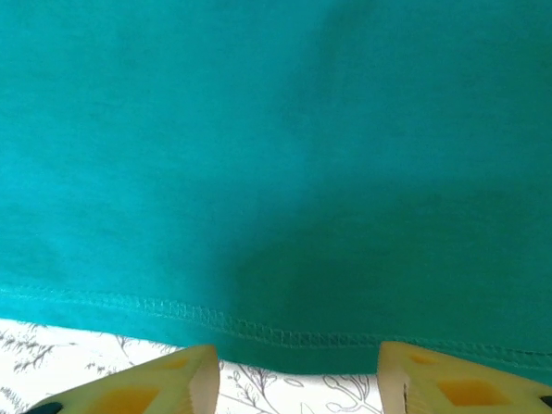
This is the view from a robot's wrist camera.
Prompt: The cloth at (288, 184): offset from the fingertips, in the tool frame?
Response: left 0.003 m, up 0.034 m, forward 0.038 m

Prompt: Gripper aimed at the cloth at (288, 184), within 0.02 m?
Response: no

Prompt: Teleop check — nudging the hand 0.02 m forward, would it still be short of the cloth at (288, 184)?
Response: yes

